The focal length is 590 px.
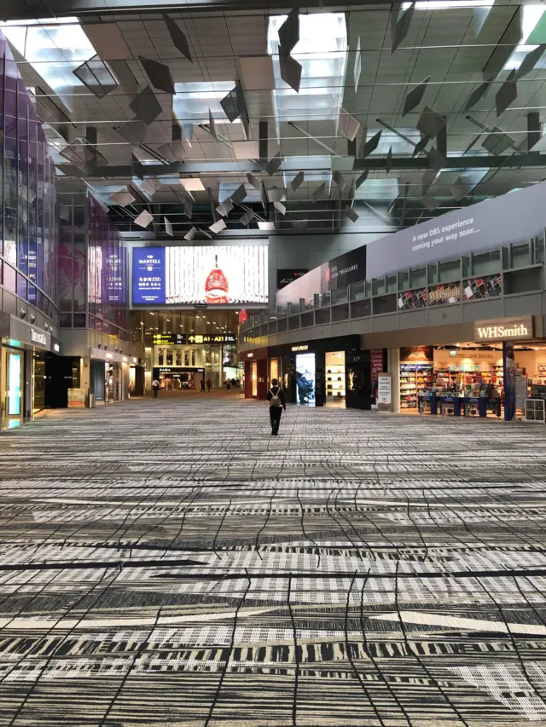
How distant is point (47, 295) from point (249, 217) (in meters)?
15.6

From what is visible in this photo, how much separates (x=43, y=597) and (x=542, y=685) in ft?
8.40

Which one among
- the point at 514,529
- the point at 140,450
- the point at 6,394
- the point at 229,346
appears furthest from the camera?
the point at 229,346

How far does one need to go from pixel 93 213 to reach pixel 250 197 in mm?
10148

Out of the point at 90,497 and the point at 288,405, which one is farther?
the point at 288,405

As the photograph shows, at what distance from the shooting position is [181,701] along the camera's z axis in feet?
7.41

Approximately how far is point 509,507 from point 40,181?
65.0 feet

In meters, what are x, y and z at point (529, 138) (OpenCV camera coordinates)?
(10.14, -8.91, 23.42)

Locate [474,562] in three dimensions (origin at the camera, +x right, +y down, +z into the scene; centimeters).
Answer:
(134, 133, 393)

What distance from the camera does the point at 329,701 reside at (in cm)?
226

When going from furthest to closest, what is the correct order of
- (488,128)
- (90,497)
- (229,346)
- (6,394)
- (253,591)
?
(229,346) > (488,128) > (6,394) > (90,497) > (253,591)

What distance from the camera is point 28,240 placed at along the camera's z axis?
18.5 m

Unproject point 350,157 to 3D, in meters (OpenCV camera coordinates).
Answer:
(3.35, -8.95, 25.67)

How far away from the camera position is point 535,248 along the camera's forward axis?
15.6 metres

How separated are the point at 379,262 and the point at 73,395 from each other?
1543cm

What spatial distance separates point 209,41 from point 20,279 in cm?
904

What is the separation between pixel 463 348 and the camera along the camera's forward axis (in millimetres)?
21891

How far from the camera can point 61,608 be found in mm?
3174

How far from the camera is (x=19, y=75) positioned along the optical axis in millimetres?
17109

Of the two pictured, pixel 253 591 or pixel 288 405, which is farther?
pixel 288 405

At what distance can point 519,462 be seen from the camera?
8.72 m

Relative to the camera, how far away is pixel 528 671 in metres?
2.48

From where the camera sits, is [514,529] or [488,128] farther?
[488,128]
